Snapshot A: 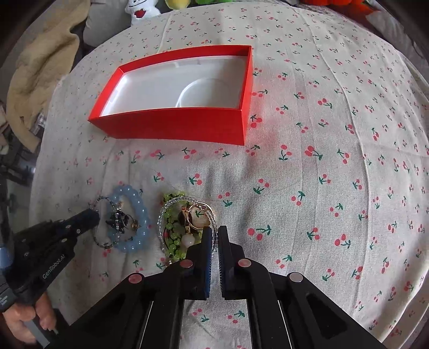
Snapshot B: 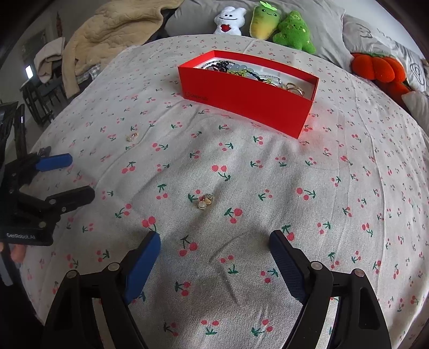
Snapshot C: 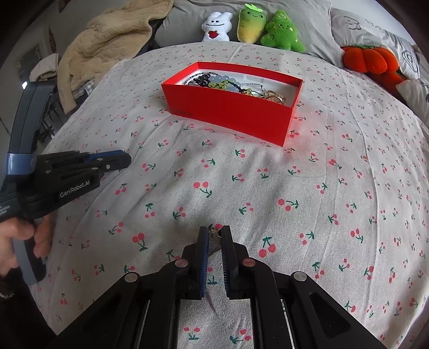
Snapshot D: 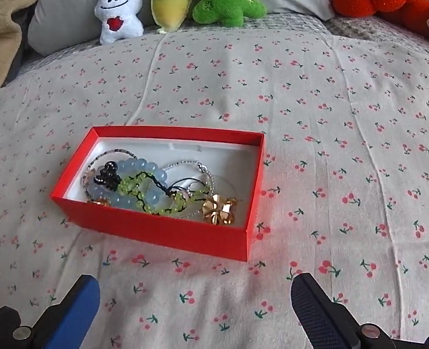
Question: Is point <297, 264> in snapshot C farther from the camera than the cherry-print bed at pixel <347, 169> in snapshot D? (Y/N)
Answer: N

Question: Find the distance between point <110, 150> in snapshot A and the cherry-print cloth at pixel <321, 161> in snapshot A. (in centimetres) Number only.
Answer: 24.4

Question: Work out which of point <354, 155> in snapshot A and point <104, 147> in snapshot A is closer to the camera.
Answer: point <354, 155> in snapshot A

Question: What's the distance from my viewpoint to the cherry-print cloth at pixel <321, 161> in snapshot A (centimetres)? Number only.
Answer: 12.8

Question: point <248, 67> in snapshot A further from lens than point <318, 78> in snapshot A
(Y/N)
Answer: N

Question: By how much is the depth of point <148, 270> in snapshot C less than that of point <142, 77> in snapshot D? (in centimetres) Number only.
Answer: 28.3

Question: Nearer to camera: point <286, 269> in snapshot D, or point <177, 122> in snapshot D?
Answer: point <286, 269> in snapshot D

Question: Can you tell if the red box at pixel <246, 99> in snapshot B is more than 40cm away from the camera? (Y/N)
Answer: N

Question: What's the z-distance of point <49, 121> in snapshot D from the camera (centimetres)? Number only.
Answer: 38.3

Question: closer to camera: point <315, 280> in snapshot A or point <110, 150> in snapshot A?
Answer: point <315, 280> in snapshot A

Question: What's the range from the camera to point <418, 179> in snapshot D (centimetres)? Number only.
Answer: 23.2

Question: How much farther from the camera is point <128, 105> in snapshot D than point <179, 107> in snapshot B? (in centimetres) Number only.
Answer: 17.2

